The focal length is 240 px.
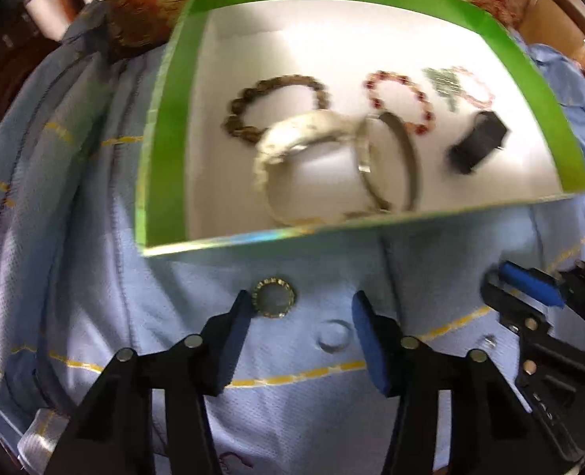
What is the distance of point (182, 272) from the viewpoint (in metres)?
0.105

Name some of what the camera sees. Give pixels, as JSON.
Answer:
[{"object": "gold-edged round ring", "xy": [273, 302]}, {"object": "thin plain ring", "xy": [334, 336]}]

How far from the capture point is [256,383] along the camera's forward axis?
95 mm

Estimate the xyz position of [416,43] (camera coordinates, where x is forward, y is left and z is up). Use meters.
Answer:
(0.140, -0.106, 0.170)

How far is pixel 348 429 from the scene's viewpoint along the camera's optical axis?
0.292ft

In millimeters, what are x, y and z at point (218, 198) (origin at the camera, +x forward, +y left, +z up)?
(112, 36, 19)

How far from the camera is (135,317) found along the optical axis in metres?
0.100

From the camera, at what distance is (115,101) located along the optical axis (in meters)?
0.128

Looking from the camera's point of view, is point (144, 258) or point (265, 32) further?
point (265, 32)

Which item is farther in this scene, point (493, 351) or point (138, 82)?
point (138, 82)

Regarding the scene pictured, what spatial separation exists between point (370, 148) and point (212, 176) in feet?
0.270

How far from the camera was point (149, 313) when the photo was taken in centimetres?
10.0

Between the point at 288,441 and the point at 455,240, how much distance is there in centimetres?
13.5

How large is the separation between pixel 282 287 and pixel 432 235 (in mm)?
79

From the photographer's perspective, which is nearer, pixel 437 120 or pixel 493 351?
pixel 493 351

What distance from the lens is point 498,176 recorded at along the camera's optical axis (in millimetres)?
117

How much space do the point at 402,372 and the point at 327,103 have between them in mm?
135

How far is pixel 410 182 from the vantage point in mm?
114
